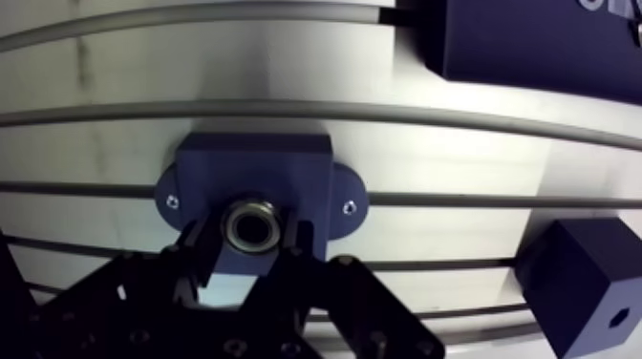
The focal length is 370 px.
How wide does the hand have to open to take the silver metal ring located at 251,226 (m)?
Something like 0.028m.

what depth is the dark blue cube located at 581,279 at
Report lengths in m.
I'd say 0.183m.

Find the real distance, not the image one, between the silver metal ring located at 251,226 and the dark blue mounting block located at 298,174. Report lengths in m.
Roughly 0.035m in a straight line.

